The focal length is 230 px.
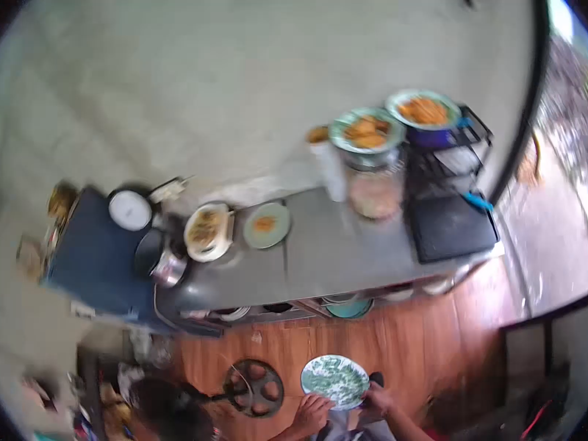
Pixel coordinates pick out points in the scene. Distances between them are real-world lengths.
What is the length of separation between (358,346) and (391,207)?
3.242ft

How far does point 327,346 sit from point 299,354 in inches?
7.60

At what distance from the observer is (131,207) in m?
0.878

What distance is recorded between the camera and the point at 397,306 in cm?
125.7

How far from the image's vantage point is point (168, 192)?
0.856 m

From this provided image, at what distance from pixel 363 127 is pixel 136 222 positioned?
1047 millimetres

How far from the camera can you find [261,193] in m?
1.007

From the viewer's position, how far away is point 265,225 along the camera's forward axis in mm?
925

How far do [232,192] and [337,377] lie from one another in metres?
0.850

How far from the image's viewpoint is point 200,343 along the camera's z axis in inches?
61.67

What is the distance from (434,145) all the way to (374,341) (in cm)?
118.6

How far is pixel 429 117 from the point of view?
487 mm

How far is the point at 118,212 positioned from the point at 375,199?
112.9 centimetres

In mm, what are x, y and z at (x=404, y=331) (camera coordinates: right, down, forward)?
(704, 708, 1186)

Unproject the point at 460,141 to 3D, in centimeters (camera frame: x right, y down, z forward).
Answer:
(56.9, -27.2, 58.6)

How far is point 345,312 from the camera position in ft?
3.727

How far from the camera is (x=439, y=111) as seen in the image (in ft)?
1.576

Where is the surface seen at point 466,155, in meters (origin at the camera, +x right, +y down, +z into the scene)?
(0.604, -0.229, 0.600)
